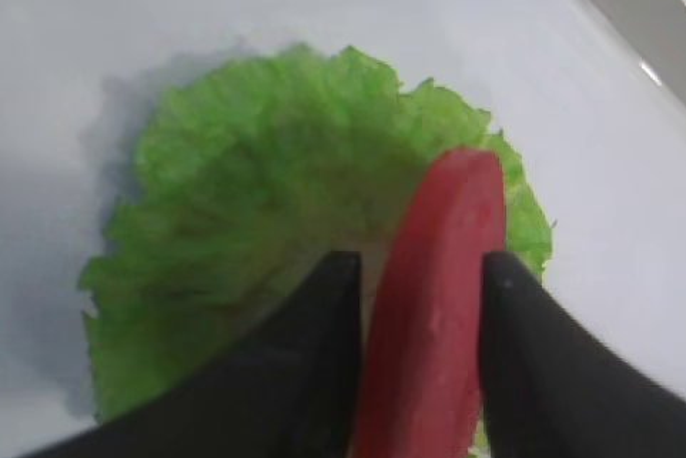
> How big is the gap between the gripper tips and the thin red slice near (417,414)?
1.8 cm
